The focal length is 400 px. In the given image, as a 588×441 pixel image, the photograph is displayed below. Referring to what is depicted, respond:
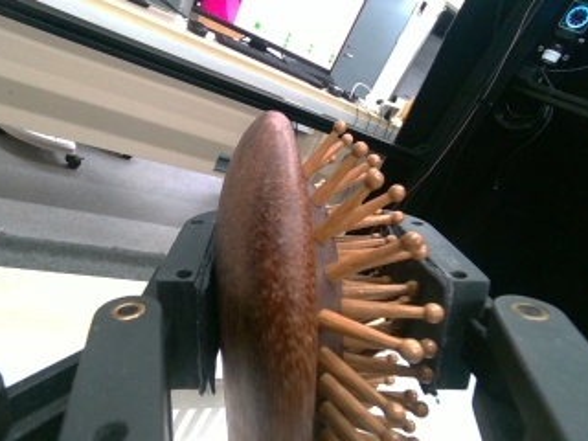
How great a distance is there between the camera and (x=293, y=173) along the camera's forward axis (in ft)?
0.262

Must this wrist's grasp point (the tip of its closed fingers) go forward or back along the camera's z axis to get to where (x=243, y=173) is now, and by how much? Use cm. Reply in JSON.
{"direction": "back", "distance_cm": 3.2}

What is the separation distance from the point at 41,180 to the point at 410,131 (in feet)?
4.504

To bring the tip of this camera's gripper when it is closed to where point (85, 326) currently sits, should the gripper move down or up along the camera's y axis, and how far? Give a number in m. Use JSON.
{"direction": "down", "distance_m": 0.077}

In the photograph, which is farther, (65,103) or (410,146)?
(410,146)

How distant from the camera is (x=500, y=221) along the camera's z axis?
1357 millimetres

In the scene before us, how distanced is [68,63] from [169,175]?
997mm

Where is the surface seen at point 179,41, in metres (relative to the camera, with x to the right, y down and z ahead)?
(-0.330, -0.512, 1.115)

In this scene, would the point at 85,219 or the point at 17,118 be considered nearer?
the point at 17,118

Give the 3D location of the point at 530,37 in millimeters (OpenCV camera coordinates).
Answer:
(675, -526, 1194)

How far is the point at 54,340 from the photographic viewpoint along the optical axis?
0.902 ft

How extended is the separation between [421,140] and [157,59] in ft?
2.867

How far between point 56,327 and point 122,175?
1.670 metres

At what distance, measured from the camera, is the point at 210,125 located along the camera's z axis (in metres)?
1.337

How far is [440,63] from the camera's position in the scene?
48.25 inches

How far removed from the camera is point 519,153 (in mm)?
1336

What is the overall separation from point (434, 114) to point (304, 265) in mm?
1354

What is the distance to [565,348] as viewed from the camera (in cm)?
6.5

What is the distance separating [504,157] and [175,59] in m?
1.078

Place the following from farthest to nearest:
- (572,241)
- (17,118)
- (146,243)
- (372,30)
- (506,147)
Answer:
(372,30) > (146,243) > (506,147) > (572,241) > (17,118)

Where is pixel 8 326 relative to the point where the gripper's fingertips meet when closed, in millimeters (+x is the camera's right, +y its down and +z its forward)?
(-208, 69, 158)

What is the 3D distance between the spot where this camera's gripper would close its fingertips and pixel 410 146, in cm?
131.8

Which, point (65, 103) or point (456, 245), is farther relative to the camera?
point (456, 245)

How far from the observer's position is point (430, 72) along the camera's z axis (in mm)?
1243

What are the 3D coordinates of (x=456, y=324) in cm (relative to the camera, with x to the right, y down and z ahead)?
(3.2, 2.1, 8.3)

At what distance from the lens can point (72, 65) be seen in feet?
3.504

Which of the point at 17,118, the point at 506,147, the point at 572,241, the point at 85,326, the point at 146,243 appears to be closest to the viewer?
the point at 85,326
